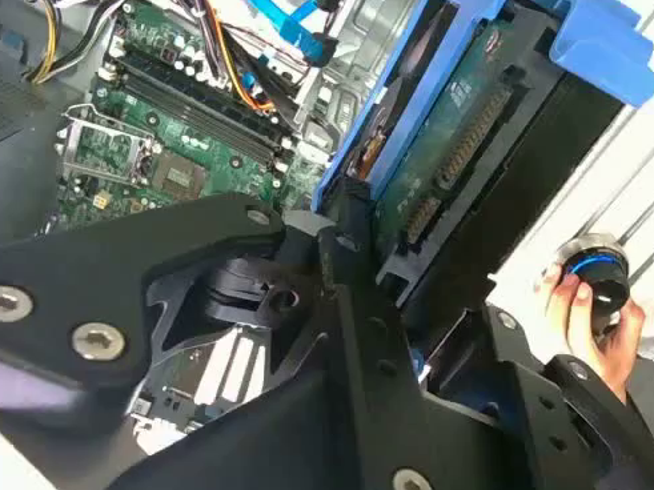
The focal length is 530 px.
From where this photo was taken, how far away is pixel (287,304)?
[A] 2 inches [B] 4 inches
[B] 4 inches
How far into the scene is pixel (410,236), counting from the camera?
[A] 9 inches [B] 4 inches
[B] 4 inches
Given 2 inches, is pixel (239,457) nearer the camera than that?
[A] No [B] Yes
[A] No
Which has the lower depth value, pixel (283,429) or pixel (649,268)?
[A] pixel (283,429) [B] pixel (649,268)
[A] pixel (283,429)
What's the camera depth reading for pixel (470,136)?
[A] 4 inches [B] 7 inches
[A] 4 inches
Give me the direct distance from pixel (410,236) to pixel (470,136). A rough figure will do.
1 inch
